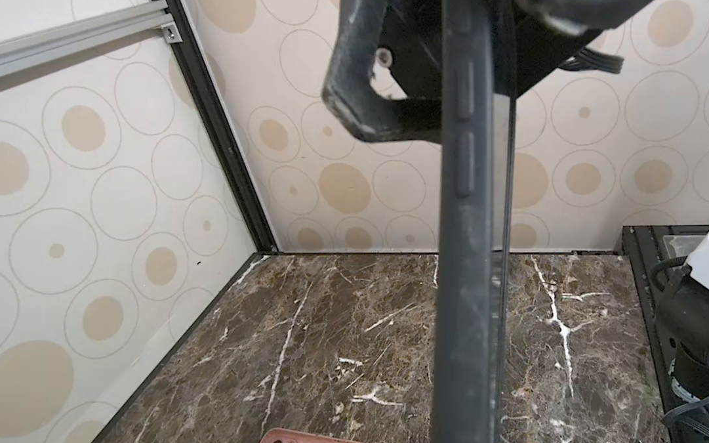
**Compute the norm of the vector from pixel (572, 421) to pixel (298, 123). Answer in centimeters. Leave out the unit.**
63.9

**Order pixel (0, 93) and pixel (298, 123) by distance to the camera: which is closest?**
pixel (0, 93)

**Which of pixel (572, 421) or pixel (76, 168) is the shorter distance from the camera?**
pixel (572, 421)

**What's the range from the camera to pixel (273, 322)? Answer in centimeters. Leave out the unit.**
76.4

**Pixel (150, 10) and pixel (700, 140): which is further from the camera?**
pixel (150, 10)

